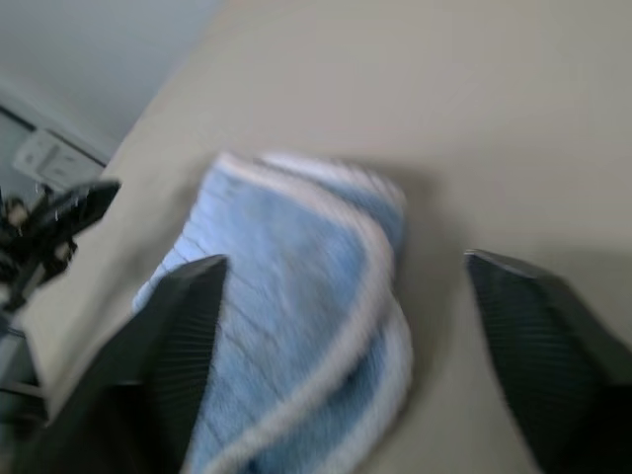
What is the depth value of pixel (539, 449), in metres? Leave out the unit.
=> 0.071
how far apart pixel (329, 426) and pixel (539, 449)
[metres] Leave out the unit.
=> 0.058
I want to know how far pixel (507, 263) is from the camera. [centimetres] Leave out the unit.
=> 8.7
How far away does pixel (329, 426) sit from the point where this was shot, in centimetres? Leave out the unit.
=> 11.3
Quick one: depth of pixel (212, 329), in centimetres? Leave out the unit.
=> 8.7
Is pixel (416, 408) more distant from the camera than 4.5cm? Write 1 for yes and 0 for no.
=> 1
